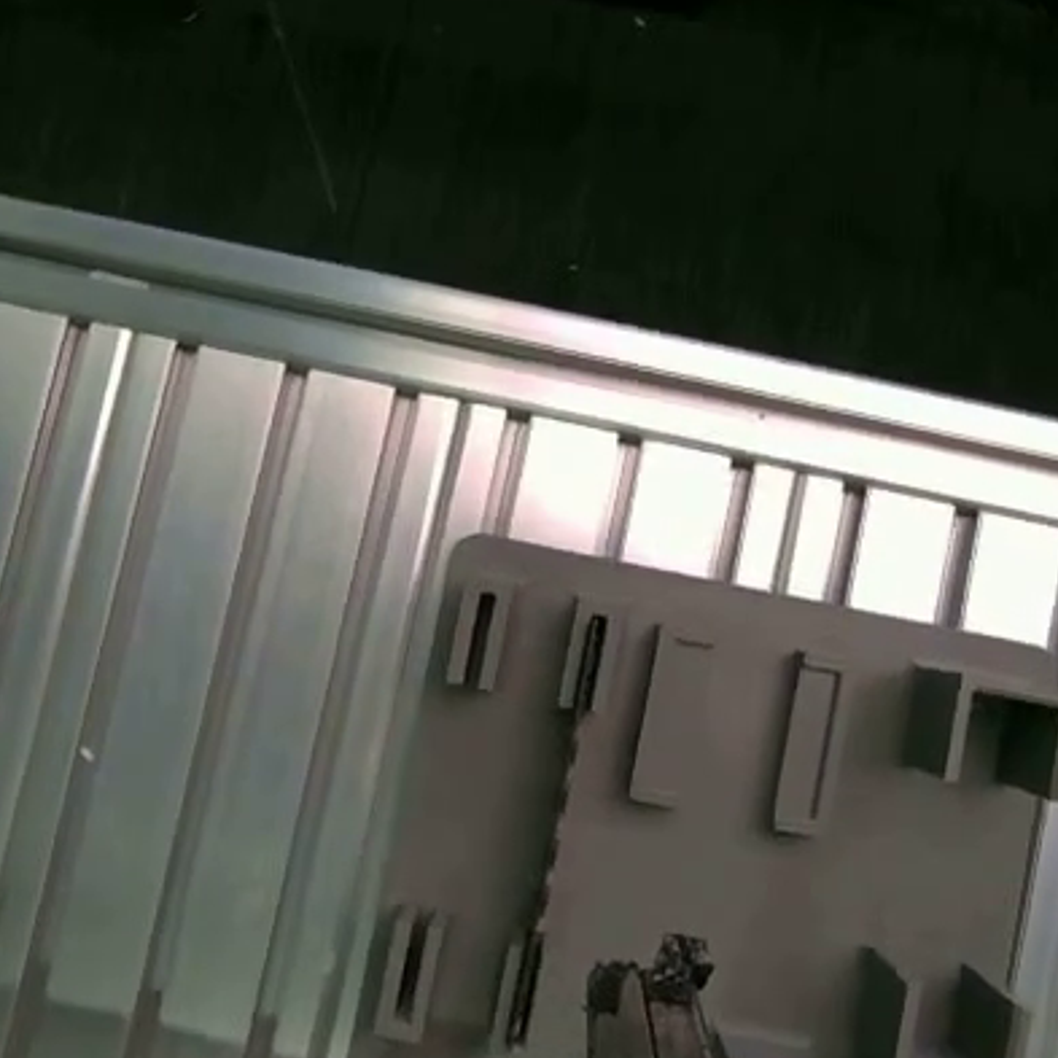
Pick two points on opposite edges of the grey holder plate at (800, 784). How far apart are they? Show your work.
Actual size: about 20.9 cm
Opposite edges: (401, 800), (1018, 916)
Size in pixels = sqrt((1018 - 401)^2 + (916 - 800)^2) = 628 px
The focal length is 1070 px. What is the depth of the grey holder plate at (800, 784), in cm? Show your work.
Depth = focal length * actual size / size in pixels = 1070 * 20.9 / 628 = 35.6 cm
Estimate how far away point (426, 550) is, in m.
0.367
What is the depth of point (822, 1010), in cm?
34.9
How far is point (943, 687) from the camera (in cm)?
33.1
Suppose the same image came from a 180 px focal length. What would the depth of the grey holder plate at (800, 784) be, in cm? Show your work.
Depth = focal length * actual size / size in pixels = 180 * 20.9 / 628 = 6.0 cm
